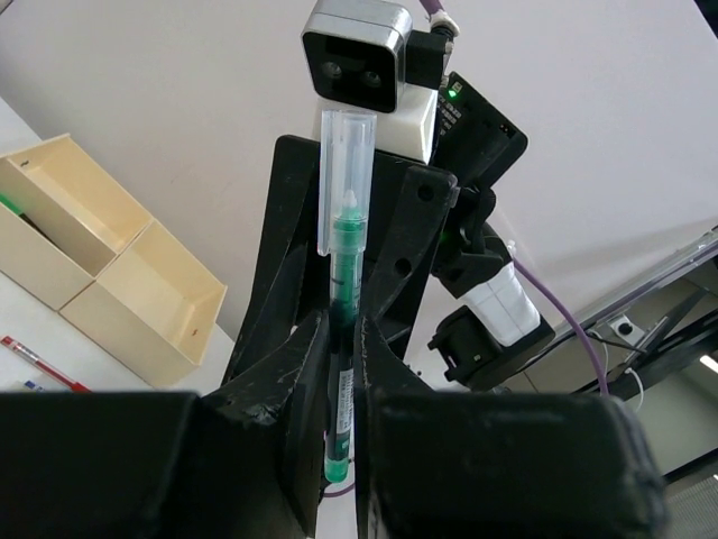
pixel [619, 238] observed depth = 82 cm
pixel [61, 509] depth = 3 cm
pixel [515, 96] camera distance = 73 cm
far object pixel [194, 240] vs pixel [462, 199] = pixel [194, 240]
lens-to-pixel [417, 453] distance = 3 cm
pixel [513, 439] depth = 3 cm
distance pixel [61, 509] to pixel [515, 96] = 82 cm
